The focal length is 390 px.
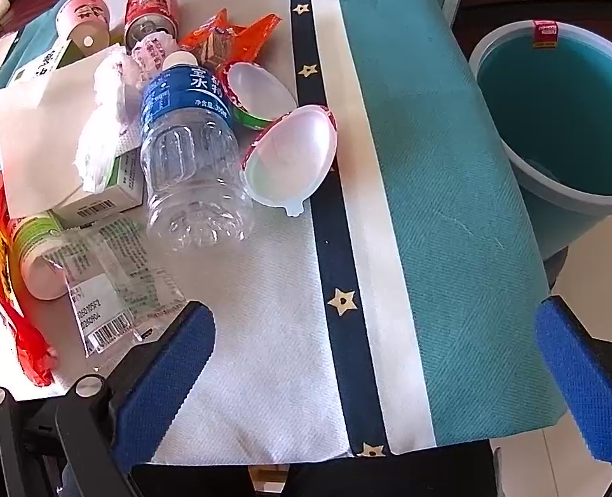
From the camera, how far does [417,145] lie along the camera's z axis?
24.0 cm

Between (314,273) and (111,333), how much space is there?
0.131 metres

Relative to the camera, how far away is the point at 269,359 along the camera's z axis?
21.7 centimetres

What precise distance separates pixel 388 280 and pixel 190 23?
33.4 cm

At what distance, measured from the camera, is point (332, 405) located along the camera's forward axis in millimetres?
205

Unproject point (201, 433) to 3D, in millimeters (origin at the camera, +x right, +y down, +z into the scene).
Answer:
(-67, 113, 215)

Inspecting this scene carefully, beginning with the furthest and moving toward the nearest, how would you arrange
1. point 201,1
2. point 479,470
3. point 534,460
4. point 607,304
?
point 607,304, point 534,460, point 201,1, point 479,470

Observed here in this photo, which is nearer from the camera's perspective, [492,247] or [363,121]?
[492,247]

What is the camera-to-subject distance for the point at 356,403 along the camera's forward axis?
0.664 feet

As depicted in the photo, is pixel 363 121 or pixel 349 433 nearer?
pixel 349 433

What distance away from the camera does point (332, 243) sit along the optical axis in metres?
0.231

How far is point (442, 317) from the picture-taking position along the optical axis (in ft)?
0.663

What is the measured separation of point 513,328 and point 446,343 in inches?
1.53

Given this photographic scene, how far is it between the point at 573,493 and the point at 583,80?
686 mm

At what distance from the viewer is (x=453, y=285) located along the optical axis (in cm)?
20.6

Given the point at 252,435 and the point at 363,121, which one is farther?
the point at 363,121

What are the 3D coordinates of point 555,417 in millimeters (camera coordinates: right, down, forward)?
(134, 102, 174)

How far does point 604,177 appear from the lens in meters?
0.390

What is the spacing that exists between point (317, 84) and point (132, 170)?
154 mm

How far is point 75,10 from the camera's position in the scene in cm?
31.9

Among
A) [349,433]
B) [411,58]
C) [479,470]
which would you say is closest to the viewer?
[349,433]

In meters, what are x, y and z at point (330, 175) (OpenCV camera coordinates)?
(0.016, -0.047, 0.247)

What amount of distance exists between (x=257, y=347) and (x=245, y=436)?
0.184 feet
